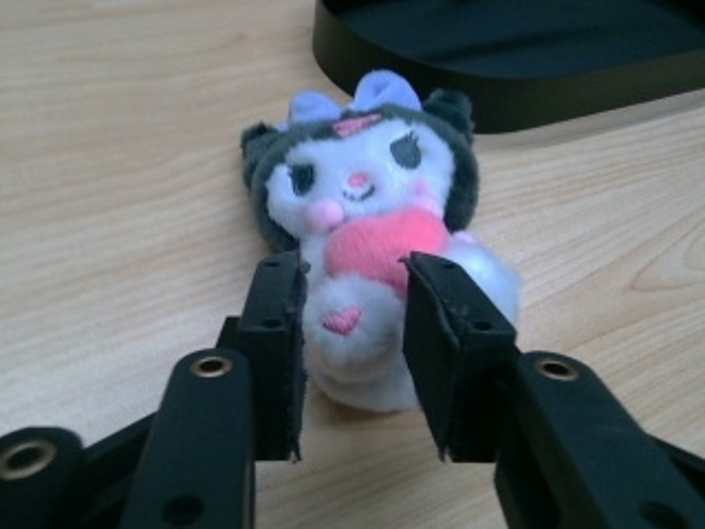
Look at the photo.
| 3D distance between the tray @ x=547, y=84 and the plush @ x=371, y=254 | 6 inches |
| the spot at pixel x=428, y=287 distance from the spot at pixel x=501, y=60 | 10 inches |
| the spot at pixel x=501, y=60 range from camera | 11 inches |
| direct distance the spot at pixel x=384, y=378–the spot at pixel x=203, y=69 | 8 inches |
